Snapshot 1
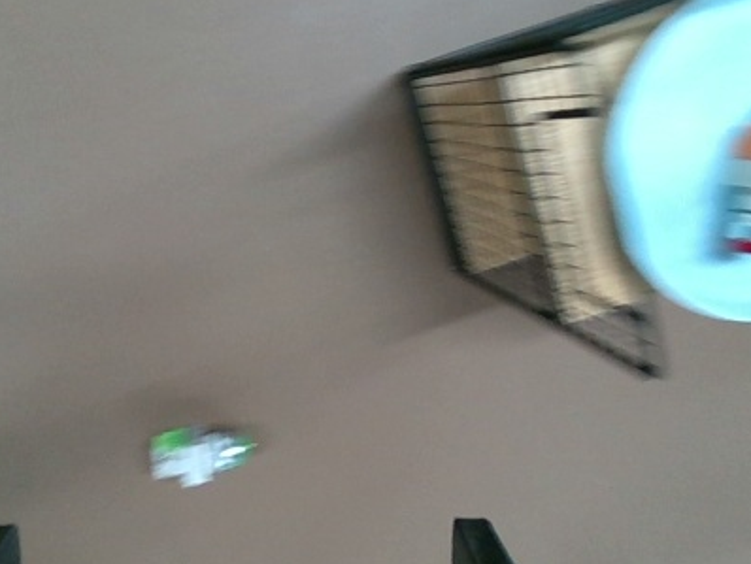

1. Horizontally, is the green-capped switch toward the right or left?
left
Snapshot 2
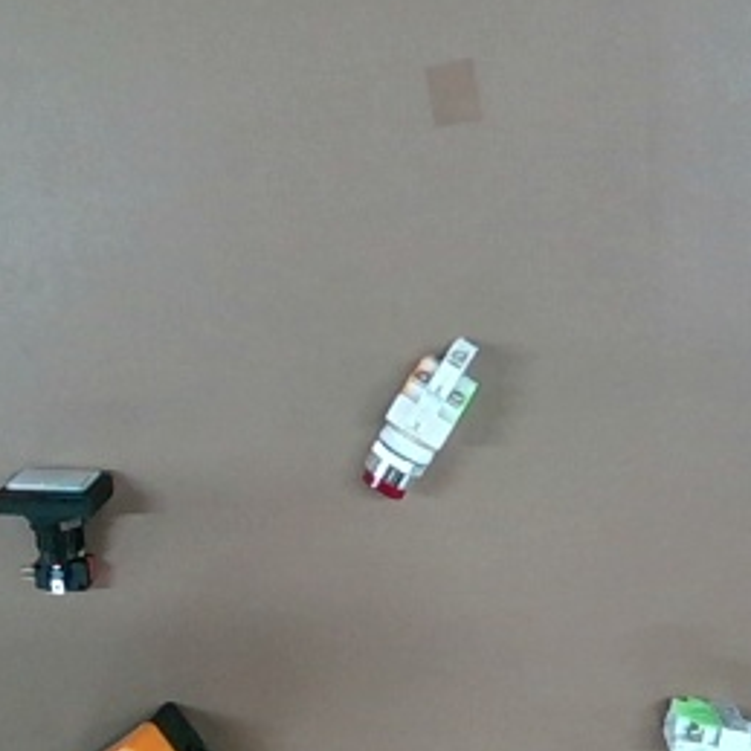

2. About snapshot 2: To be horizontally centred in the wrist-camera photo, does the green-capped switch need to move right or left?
left
